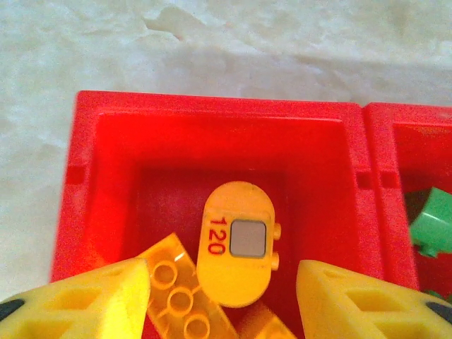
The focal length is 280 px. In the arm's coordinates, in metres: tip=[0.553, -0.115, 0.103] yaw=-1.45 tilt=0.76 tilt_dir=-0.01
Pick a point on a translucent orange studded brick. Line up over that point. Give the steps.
Translucent orange studded brick: at (177, 300)
Where the gripper would land: (211, 267)
Offset right in the image: about -0.017 m
Offset up in the image: about -0.017 m
Image right, in the arm's axes = (cos(yaw), sin(yaw)) = (cos(-1.45), sin(-1.45)) = (0.121, -0.993)
Image up, in the arm's axes = (-sin(yaw), cos(yaw)) = (0.993, 0.121)
Move = offset right * image right + offset up * image up = -0.017 * (0.121, -0.993) + (-0.017) * (0.993, 0.121) = (-0.019, 0.015) m
New position = tip + move = (0.553, -0.115) + (-0.019, 0.015) = (0.534, -0.100) m
Length of the move = sqrt((-0.019)^2 + 0.015^2) = 0.024 m
Lined up to begin with (within 0.02 m)? 0.024 >= 0.02, so no
